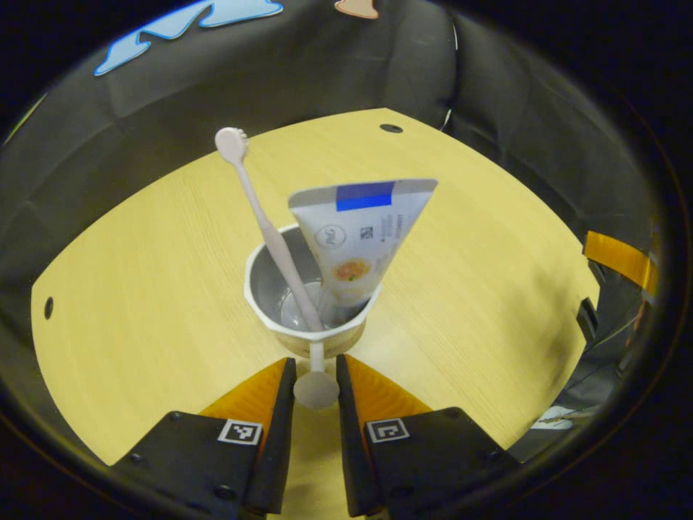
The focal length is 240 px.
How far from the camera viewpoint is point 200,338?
209 millimetres

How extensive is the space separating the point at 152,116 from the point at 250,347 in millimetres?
483

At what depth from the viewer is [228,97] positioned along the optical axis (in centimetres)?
30.5

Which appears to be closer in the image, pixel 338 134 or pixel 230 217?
pixel 230 217

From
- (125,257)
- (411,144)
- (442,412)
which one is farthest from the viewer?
(411,144)

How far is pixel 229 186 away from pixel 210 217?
0.076m

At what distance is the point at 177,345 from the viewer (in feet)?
0.656

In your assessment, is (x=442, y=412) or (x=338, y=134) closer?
(x=442, y=412)

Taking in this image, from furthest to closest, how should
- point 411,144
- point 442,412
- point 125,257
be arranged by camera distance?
point 411,144
point 125,257
point 442,412

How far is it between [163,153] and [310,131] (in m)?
0.325

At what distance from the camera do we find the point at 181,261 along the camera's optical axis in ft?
0.835

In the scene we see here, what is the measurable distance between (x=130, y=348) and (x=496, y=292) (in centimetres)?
51.5

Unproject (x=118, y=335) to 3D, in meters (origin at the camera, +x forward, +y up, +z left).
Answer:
(0.183, -0.120, 0.308)

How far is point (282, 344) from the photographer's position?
0.720 feet

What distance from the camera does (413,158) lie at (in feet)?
1.374

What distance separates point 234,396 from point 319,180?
34.7cm

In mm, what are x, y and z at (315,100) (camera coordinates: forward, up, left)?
(431, 442, 52)

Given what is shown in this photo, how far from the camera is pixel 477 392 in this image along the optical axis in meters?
0.207

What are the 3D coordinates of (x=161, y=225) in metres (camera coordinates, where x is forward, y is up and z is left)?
(0.280, 0.067, 0.293)

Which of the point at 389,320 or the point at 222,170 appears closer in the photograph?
the point at 389,320

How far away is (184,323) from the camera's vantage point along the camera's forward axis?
21.5 cm

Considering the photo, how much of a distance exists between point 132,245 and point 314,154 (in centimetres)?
37.5

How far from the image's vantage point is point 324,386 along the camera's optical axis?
0.103m
